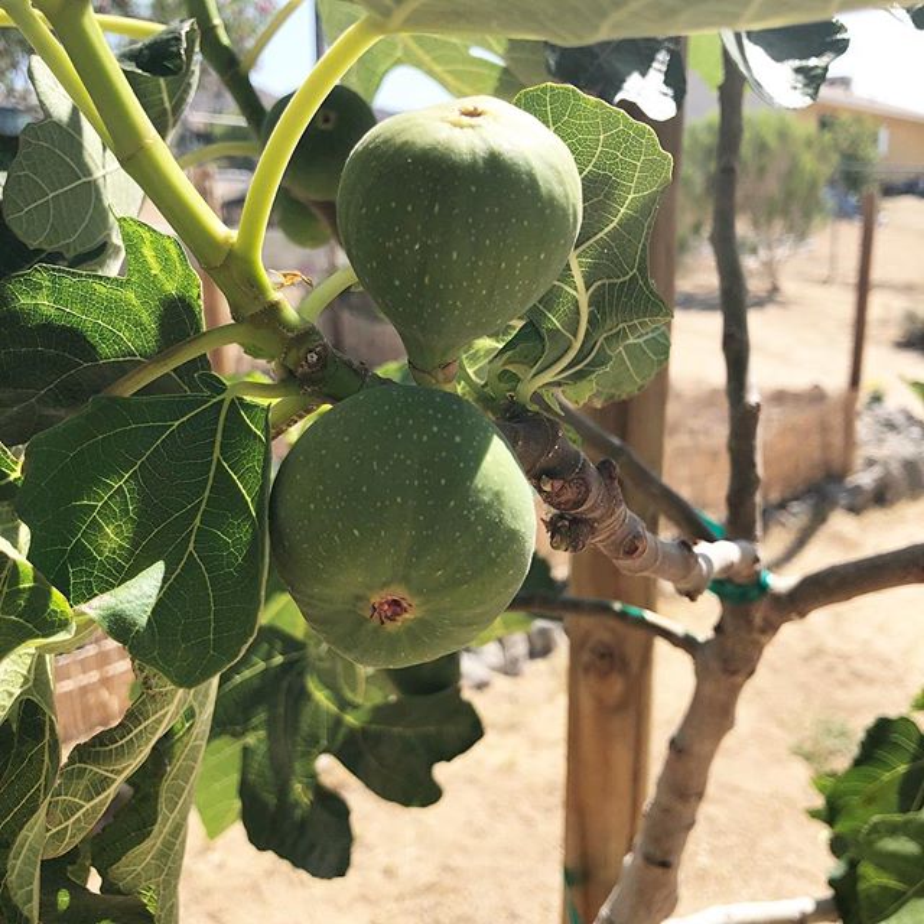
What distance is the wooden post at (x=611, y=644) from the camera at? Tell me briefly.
Around 6.0 ft.
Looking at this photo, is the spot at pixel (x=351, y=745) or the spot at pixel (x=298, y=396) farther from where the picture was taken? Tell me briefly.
It would be the spot at pixel (x=351, y=745).
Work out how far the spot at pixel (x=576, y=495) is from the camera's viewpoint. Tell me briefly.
Its depth is about 4.1 ft.
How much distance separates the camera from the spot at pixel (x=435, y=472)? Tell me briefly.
I'd estimate 3.5 ft.
